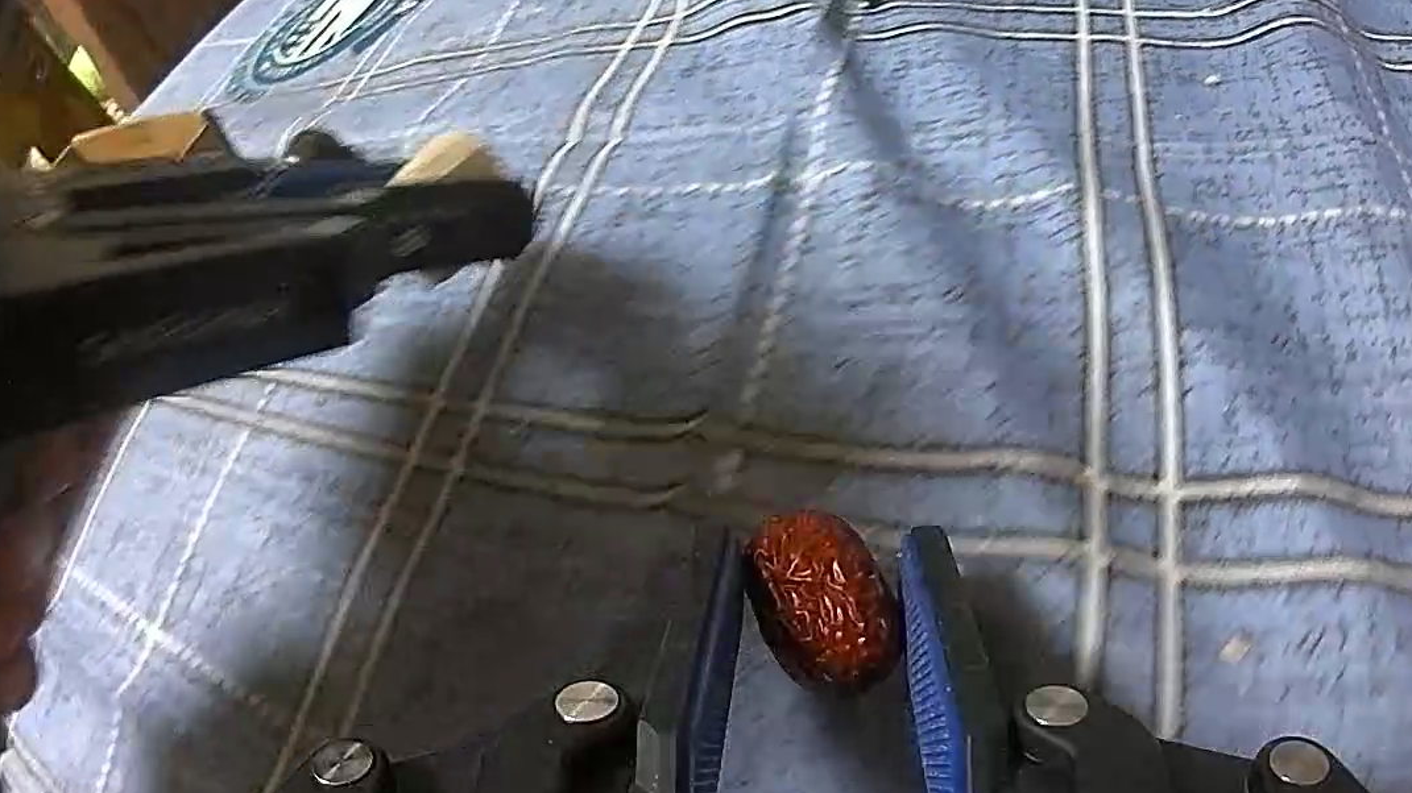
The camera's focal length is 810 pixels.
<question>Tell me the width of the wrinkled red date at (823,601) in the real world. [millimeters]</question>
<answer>19 mm</answer>
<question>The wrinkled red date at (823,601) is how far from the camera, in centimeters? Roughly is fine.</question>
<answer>11 cm</answer>
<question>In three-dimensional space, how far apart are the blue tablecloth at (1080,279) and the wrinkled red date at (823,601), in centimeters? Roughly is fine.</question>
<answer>9 cm</answer>
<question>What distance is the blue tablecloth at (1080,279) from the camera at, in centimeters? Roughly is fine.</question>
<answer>16 cm</answer>
